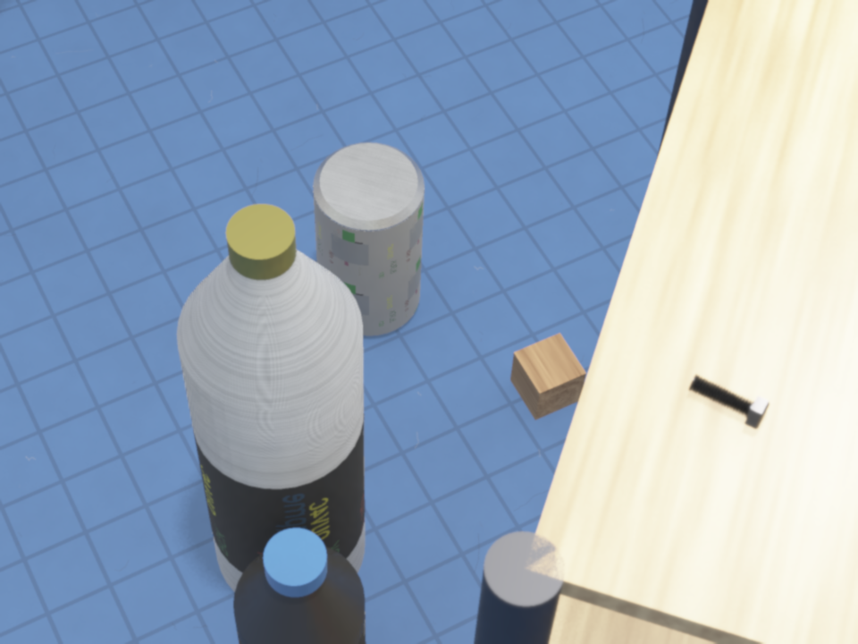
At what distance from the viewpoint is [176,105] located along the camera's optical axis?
115.4 centimetres

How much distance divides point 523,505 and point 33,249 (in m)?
0.368

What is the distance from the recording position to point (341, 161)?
97.5cm

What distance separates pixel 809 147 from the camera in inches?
18.38

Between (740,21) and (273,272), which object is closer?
(740,21)

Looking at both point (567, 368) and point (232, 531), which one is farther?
point (567, 368)

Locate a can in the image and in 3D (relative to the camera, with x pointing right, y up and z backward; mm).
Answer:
(372, 230), at (-33, 53, -953)

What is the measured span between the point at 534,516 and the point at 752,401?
57.3 cm

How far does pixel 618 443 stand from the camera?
41.2 centimetres

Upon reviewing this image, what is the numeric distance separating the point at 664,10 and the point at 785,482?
0.860 meters

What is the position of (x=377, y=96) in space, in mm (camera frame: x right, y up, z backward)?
(-37, 161, -1164)

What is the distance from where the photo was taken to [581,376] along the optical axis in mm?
1003

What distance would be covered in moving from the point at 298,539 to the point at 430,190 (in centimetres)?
39.3

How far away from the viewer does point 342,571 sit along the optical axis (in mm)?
814

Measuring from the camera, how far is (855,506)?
404 mm

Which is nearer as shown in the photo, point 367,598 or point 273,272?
point 273,272

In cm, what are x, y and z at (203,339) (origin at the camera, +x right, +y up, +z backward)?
(-10.3, -0.8, -74.9)

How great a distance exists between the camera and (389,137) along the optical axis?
1144 millimetres
